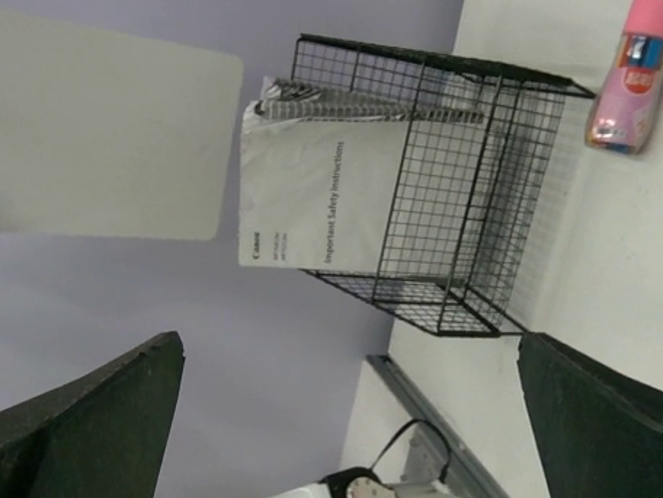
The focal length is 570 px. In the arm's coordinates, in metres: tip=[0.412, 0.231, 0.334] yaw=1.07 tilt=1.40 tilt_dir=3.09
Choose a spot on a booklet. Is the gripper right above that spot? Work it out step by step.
Booklet: pixel (320, 185)
Spot straight below the gripper: right of the image
Gap right in the image ≈ -0.377 m
Gap up in the image ≈ 0.199 m
Image right, in the arm's axes = (cos(yaw), sin(yaw)) = (cos(1.07), sin(1.07)) = (0.480, 0.877)
Image up, in the arm's axes = (-sin(yaw), cos(yaw)) = (-0.877, 0.480)
Move = gap right * image right + gap up * image up = -0.377 * (0.480, 0.877) + 0.199 * (-0.877, 0.480) = (-0.355, -0.235) m
Goal = tip + move = (0.412, 0.231) + (-0.355, -0.235) = (0.057, -0.004) m
Distance to move = sqrt((-0.355)^2 + (-0.235)^2) = 0.426 m
Lined up (within 0.02 m)? 0.426 >= 0.02, so no
